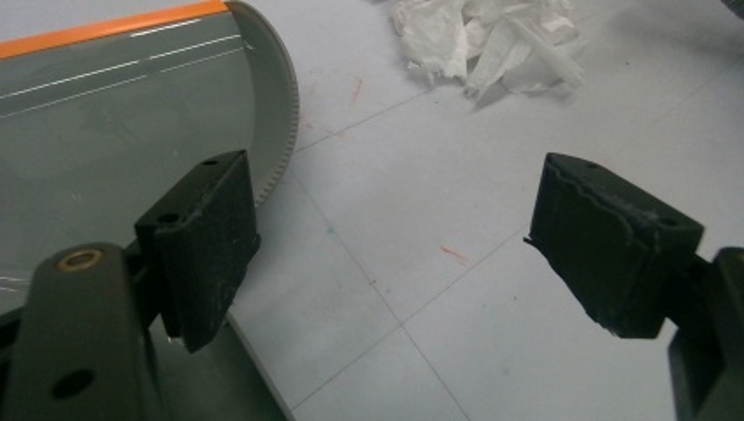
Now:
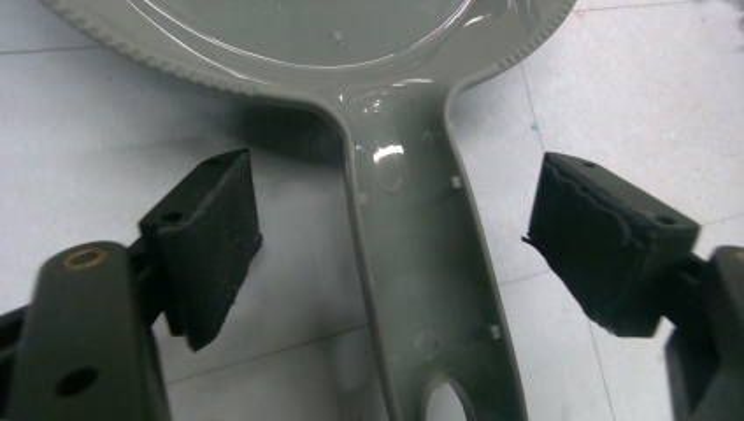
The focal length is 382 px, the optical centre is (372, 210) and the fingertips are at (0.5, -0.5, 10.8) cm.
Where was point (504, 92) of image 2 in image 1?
[296, 214]
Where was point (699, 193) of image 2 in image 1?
[484, 224]
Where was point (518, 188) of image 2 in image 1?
[333, 284]
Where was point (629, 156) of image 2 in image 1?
[418, 221]
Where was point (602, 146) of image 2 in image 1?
[393, 223]
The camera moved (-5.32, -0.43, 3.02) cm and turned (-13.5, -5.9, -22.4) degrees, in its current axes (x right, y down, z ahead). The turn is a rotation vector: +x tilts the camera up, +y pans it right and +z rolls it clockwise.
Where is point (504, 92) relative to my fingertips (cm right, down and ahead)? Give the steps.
Same point in image 1: (296, 214)
Lens distortion: small
With the camera's turn undone = (296, 214) rotated by (13.5, 5.9, 22.4) degrees = (356, 103)
Disparity in x = 356 - 504 = -148 px
Pixels from centre = 356 - 372 = -16 px
Depth = (focal length * move right - pixels from centre * move ahead) / disparity = (382 * (-5.32) - (-16) * 3.02) / (-148) = (-2032.24 - (-48.32)) / (-148) = -1983.92 / (-148) = 13.4 cm
Right of the camera = (x - centre x) * depth / focal length = (504 - 372) * 13.4 / 382 = 4.6 cm
Down from the camera = (y - centre y) * depth / focal length = (92 - 210) * 13.4 / 382 = -4.1 cm
From the fingertips = (right, down, depth) - fingertips = (4.6, -4.1, 13.4) - (0.5, -0.5, 10.8) = (4.1, -3.6, 2.6) cm
Would closing now pinch that exact spot? no
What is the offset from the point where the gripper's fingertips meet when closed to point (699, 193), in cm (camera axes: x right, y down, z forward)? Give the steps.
Same point in image 1: (484, 224)
Lens distortion: small
With the camera's turn undone = (484, 224) rotated by (13.5, 5.9, 22.4) degrees = (531, 186)
Disparity in x = 531 - 699 = -168 px
Pixels from centre = 531 - 372 = 159 px
Depth = (focal length * move right - pixels from centre * move ahead) / disparity = (382 * (-5.32) - 159 * 3.02) / (-168) = (-2032.24 - 480.18) / (-168) = -2512.42 / (-168) = 15.0 cm
Right of the camera: about 13.0 cm
Down from the camera: about -0.7 cm
From the fingertips = (right, down, depth) - fingertips = (13.0, -0.7, 15.0) - (0.5, -0.5, 10.8) = (12.5, -0.2, 4.2) cm
Would closing now pinch that exact spot? no
